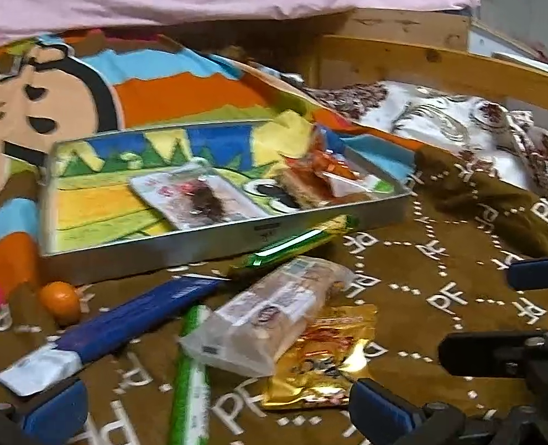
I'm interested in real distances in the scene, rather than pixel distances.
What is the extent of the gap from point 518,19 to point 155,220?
2469 millimetres

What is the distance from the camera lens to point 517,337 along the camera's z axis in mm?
133

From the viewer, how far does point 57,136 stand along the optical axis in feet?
1.550

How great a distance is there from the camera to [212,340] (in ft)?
0.645

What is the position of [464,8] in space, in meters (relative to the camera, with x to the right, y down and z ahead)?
(0.457, -0.515, 0.798)

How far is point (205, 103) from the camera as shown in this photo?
59.1 cm

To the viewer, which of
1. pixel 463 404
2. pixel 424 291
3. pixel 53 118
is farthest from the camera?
pixel 53 118

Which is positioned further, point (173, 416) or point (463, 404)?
point (463, 404)

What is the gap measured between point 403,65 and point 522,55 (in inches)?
12.69

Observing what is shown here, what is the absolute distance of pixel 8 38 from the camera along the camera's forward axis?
1.768 feet

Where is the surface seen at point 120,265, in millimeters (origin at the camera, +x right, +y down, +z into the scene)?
(-117, 31, 300)

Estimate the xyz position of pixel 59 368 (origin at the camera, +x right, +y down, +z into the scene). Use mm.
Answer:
(-110, 74, 181)

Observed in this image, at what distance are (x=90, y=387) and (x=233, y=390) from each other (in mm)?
77

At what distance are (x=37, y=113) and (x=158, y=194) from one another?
9.49 inches

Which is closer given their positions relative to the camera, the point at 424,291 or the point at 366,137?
the point at 424,291

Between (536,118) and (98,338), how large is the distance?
23.68 inches

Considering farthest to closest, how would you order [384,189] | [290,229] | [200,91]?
[200,91] > [384,189] > [290,229]

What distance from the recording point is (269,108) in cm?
63.4

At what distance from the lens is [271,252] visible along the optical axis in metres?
0.295

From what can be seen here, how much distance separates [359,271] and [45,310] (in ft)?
0.780

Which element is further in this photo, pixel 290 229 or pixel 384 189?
pixel 384 189

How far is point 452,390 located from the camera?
0.208 metres

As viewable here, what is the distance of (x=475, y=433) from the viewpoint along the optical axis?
0.258ft
